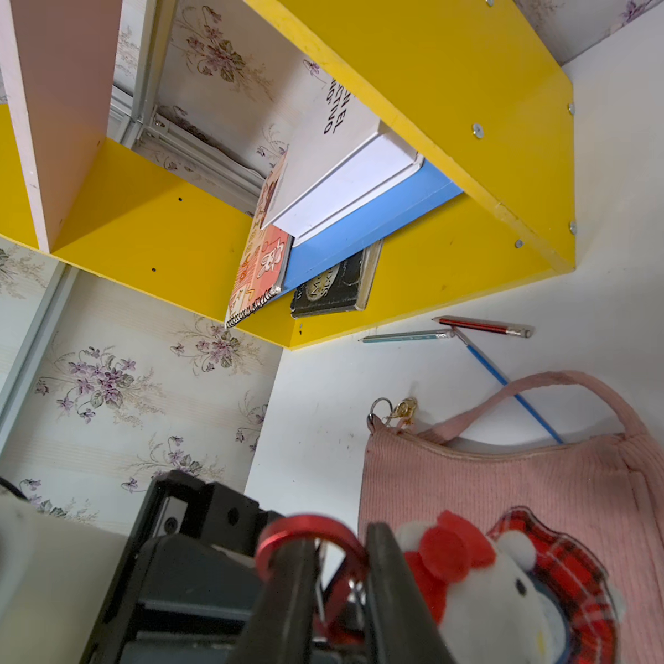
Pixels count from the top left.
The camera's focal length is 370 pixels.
Is my hand nearer to the pink bag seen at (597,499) or to the thin blue stick?
Answer: The pink bag is the closer one.
